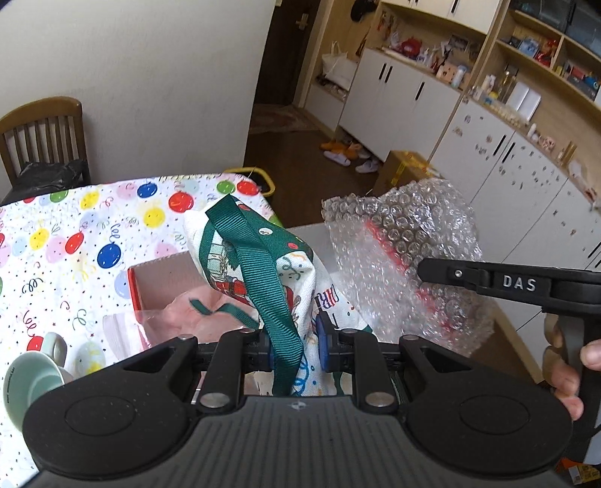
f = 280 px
- Looking at this photo, is point (x=401, y=351) farther from the camera than point (x=172, y=53)? Return a boolean.
- false
- What's the distance to point (x=295, y=56) from the camera position?
- 2.40m
- Distance of point (x=172, y=122) from the lens?
- 1.00m
- Tell me how far into the scene point (x=268, y=97) sits, measured from the camera.
- 2.66m
- What's the distance between point (x=172, y=53) and point (x=268, y=97)?
- 2.09m
- How far away from the viewer does point (x=397, y=153) sit?
- 1.64m
- Depth to point (x=452, y=114), please.
- 1.43m
